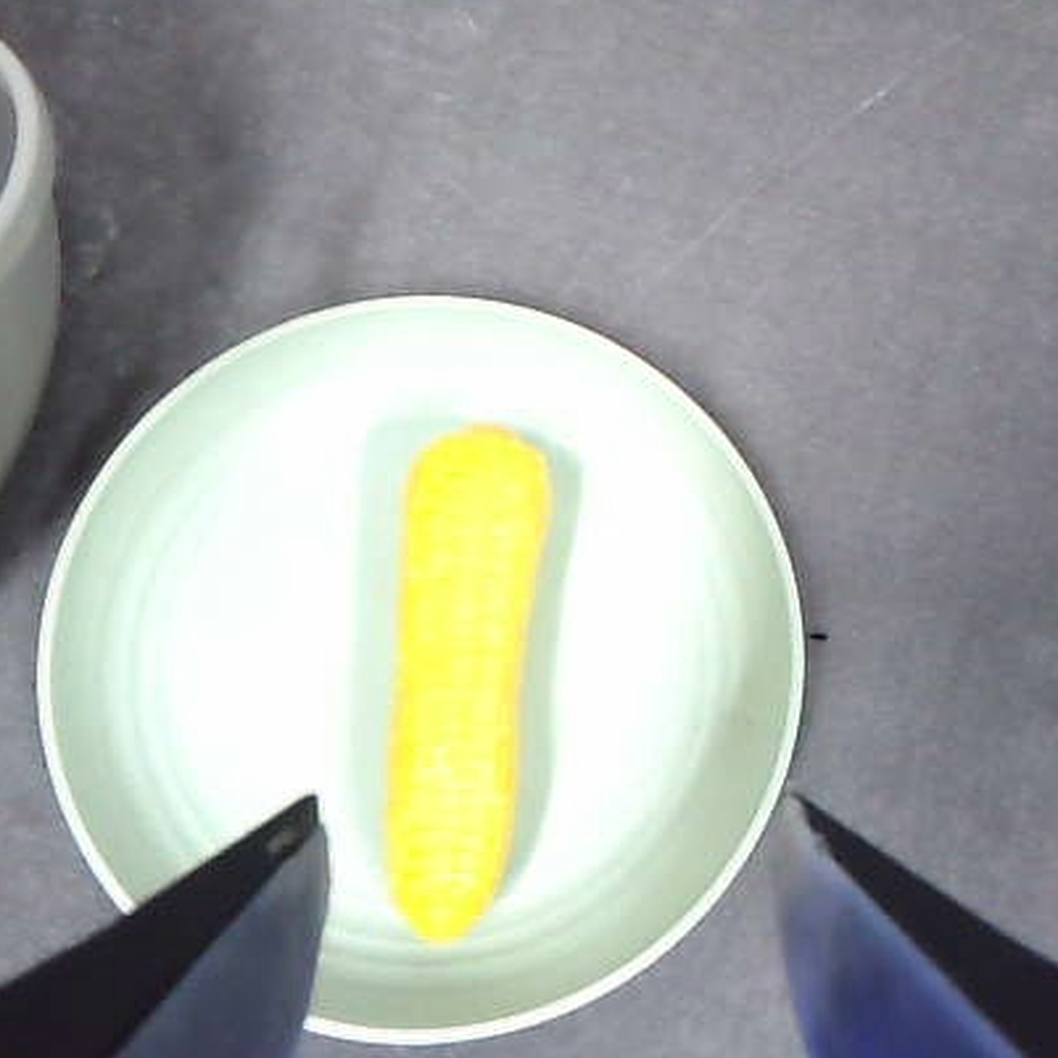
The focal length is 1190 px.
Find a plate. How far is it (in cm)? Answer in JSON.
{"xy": [196, 629], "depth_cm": 33.6}
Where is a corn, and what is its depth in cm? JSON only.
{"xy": [463, 708], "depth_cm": 29.9}
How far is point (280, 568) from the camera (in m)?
0.342
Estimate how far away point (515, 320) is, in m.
0.342
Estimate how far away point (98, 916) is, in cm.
32.2
